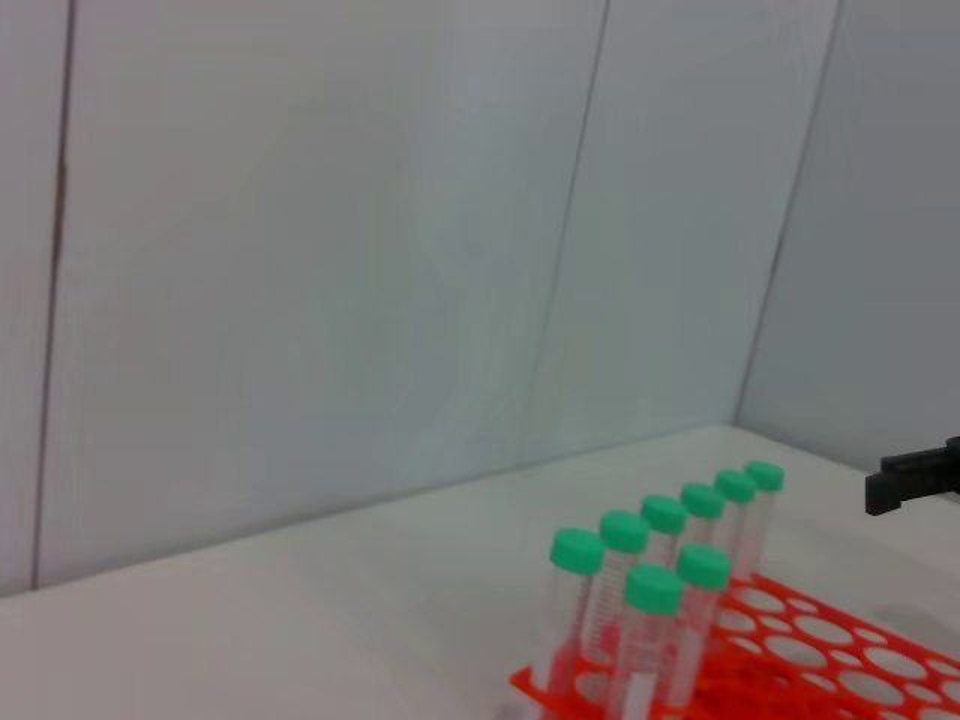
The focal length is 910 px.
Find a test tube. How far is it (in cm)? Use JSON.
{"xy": [654, 591], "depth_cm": 33.2}
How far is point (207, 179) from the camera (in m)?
0.49
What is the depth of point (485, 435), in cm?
72.4
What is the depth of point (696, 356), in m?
0.93
